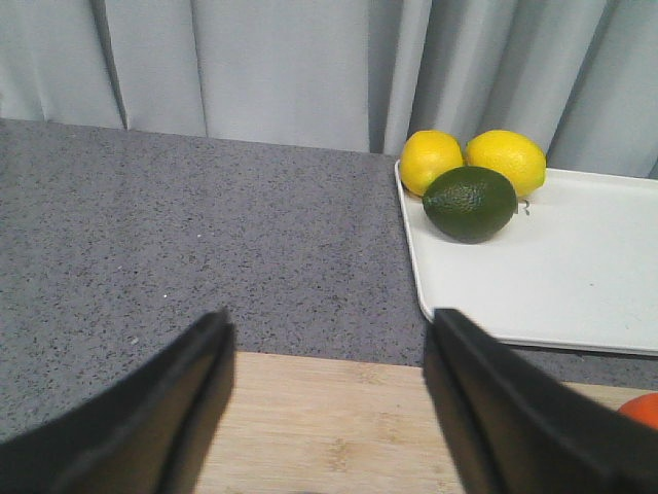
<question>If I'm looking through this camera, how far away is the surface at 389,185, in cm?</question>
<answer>54.6</answer>
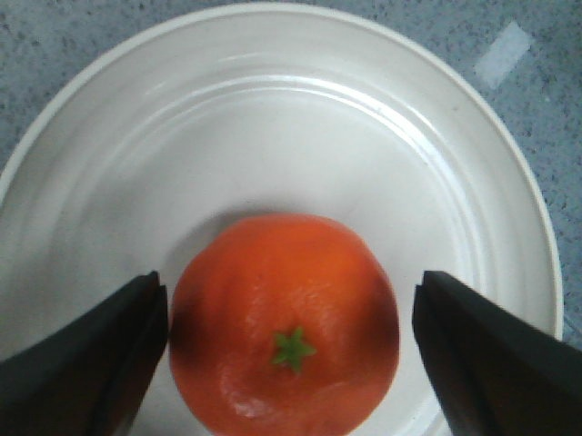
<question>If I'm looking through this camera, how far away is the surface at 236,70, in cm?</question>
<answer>16.7</answer>
